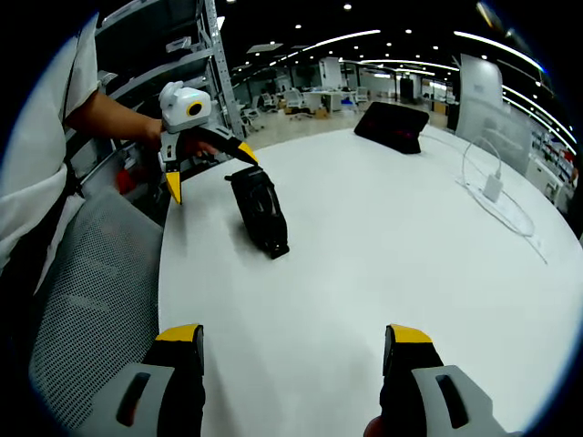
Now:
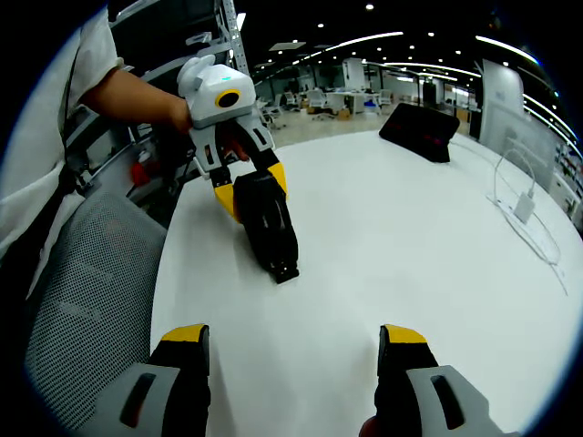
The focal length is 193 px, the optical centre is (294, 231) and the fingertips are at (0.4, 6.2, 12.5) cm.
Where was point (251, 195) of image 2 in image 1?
[246, 186]
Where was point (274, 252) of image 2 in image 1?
[267, 232]
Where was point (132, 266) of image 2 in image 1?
[135, 260]
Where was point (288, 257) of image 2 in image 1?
[280, 236]
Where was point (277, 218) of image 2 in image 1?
[269, 204]
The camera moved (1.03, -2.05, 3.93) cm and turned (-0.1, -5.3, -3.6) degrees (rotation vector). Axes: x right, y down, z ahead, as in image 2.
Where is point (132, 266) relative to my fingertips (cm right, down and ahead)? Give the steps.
In image 1: (135, 260)
Lens distortion: too large to triangulate
Depth by eye ~ 20.4 cm
Right of the camera ~ -23.5 cm
Down from the camera ~ 5.0 cm
From the fingertips = (right, down, depth) - fingertips = (-23.5, 5.0, 20.4) - (0.4, 6.2, 12.5) = (-23.9, -1.2, 7.9) cm
Between the fingers? no
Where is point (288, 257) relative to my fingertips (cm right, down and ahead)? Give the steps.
In image 1: (280, 236)
Lens distortion: small
Without the rotation = (280, 236) rotated by (0.1, 5.3, 3.6) degrees = (298, 235)
Parallax in y = 235 - 257 = -22 px
Pixels from centre = 235 - 231 = 4 px
Depth = (focal length * move down - pixels from centre * move ahead) / parallax = (193 * (-2.05) - 4 * 3.93) / (-22) = (-395.65 - 15.72) / (-22) = -411.37 / (-22) = 18.7 cm
Right of the camera = (x - centre x) * depth / focal length = (288 - 294) * 18.7 / 193 = -0.6 cm
Down from the camera = (y - centre y) * depth / focal length = (257 - 231) * 18.7 / 193 = 2.5 cm
From the fingertips = (right, down, depth) - fingertips = (-0.6, 2.5, 18.7) - (0.4, 6.2, 12.5) = (-1.0, -3.7, 6.2) cm
Between the fingers? no
